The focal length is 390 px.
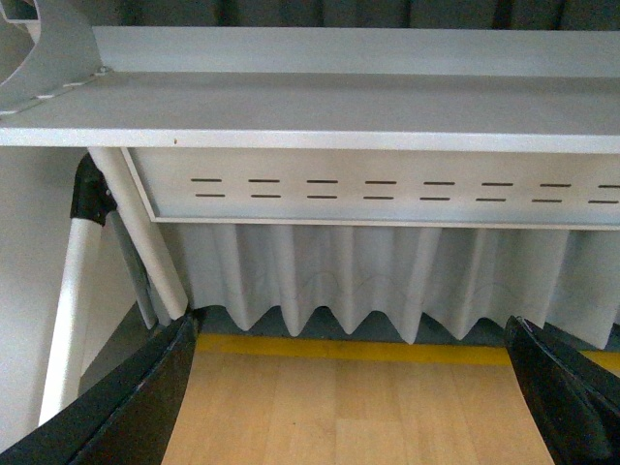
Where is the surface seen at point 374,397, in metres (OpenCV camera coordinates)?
(0.122, 0.301, 0.727)

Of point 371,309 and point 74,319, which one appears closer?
point 74,319

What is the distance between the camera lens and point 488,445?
0.643 m

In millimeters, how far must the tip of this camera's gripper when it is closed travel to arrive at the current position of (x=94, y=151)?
502

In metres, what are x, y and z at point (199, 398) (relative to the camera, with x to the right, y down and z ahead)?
(-0.207, 0.301, 0.721)

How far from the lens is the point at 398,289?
0.769 meters

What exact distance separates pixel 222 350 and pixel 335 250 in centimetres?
33.3

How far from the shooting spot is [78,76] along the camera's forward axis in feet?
1.713

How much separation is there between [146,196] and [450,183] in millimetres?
464

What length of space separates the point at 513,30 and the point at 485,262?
402 millimetres

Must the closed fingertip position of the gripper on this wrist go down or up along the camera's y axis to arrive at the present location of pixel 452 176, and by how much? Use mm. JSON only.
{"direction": "up", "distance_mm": 113}

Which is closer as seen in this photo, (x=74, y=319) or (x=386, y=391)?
(x=74, y=319)

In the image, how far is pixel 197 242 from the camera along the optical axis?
750 millimetres

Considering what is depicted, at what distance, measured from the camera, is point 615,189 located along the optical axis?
0.582 metres

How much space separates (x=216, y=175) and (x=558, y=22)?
0.550m

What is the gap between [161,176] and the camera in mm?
575

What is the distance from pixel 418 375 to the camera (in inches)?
30.22

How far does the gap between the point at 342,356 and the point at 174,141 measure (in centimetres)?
58.8

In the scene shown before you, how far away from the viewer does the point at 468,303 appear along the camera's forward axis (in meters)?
0.761

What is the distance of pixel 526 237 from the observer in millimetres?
697

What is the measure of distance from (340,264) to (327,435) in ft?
0.982

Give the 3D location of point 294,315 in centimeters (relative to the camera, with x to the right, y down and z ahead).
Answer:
(-2.9, 15.4, 77.3)

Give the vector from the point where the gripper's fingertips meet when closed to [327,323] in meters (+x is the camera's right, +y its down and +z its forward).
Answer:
(0.033, 0.173, 0.784)

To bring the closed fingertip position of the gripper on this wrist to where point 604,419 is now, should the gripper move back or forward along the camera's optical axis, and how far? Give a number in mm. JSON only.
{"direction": "back", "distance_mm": 33}
